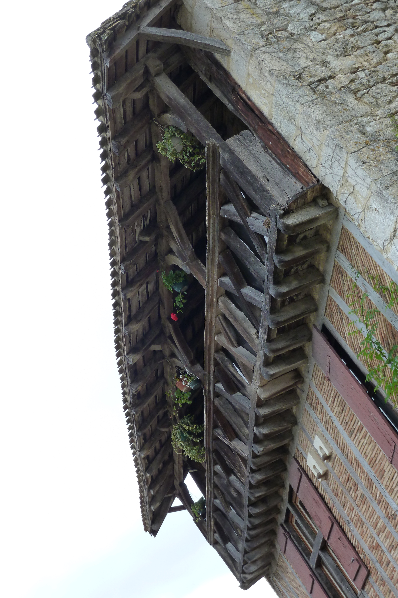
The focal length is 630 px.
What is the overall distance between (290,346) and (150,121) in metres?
2.36

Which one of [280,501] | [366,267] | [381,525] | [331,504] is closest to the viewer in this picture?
[366,267]

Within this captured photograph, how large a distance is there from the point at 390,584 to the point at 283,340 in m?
2.29

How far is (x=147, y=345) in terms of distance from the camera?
7438mm

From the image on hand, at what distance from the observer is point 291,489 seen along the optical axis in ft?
23.4

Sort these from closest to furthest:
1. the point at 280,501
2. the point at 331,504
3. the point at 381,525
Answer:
the point at 381,525
the point at 331,504
the point at 280,501

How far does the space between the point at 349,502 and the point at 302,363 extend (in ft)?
4.44

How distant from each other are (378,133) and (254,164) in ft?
3.28

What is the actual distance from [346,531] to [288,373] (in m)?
1.66

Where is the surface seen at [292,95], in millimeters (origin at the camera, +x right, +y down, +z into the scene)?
(617, -1346, 4152)

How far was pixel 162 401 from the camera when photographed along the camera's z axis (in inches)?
339

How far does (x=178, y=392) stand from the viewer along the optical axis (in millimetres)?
8047

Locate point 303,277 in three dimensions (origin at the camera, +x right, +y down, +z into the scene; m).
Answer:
(0.76, -0.16, 4.59)

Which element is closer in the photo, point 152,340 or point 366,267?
point 366,267

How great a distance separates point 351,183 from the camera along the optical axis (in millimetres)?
3814

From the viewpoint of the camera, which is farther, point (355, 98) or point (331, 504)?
point (331, 504)

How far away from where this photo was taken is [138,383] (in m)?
7.66

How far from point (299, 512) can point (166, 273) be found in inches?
122

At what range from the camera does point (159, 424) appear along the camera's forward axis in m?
8.80

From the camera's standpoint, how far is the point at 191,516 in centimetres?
987

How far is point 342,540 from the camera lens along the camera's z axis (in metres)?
6.00

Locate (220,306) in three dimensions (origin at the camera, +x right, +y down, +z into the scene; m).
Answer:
(0.20, 0.07, 5.88)
